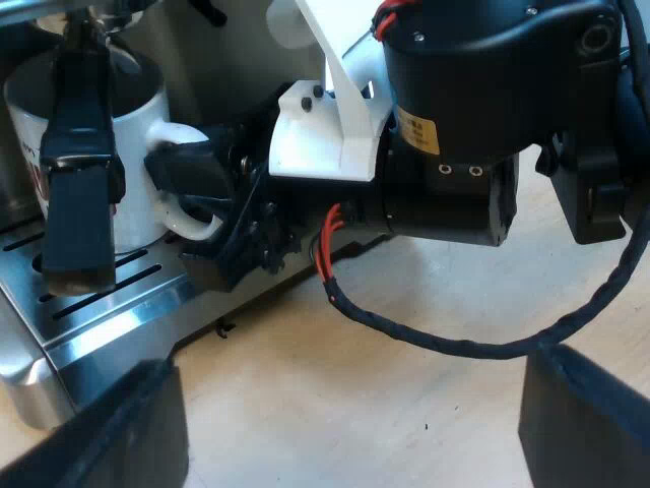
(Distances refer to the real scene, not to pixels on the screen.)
How far is point (301,327) to point (192,84)? Answer: 7.2 inches.
What's the camera depth reading for point (461,282)? Answer: 18.5 inches.
Camera-to-point (518,293) range? Answer: 18.5 inches.
Give the 3D distance separating point (518,293) and point (550,243). Answer: 2.8 inches.
If I'm looking through this camera, how far away is point (301,327)? Answer: 16.6 inches.
Report the point-to-point distance between point (231,311) and point (461,282). Answer: 6.9 inches.
How far into the scene is point (231,311), counting from the camera? Answer: 16.6 inches.
